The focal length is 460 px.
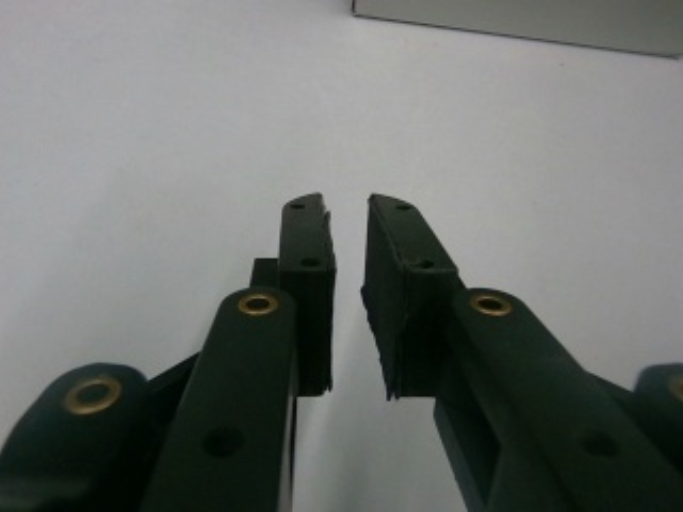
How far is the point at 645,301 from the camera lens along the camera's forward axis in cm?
15.9

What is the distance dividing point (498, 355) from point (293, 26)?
18.9 centimetres

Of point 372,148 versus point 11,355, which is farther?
point 372,148

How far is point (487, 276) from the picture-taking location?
0.155 metres

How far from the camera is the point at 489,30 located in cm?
22.2

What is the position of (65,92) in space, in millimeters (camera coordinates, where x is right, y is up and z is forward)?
(-106, 62, 169)

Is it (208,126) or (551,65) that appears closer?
(208,126)

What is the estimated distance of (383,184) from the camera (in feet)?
0.552

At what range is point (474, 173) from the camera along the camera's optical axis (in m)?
0.177

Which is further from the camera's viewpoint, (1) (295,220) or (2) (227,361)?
(1) (295,220)

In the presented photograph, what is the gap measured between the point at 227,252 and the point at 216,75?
8.3cm

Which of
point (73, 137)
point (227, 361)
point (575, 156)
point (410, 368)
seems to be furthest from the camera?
point (575, 156)

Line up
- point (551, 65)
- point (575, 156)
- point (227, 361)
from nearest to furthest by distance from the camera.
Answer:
point (227, 361), point (575, 156), point (551, 65)

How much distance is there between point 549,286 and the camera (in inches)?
6.17

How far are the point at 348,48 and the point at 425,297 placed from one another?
0.522ft

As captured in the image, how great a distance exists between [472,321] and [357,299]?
7.4 cm

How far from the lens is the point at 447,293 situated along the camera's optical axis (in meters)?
0.080

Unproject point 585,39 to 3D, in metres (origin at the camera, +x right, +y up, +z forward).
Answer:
(0.116, 0.103, 0.225)

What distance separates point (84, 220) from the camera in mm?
144

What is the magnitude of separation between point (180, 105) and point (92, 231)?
62 millimetres

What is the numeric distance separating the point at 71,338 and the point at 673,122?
248 mm

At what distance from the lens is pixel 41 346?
0.404ft

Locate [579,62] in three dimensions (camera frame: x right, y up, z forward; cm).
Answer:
(11.0, 9.0, 22.0)
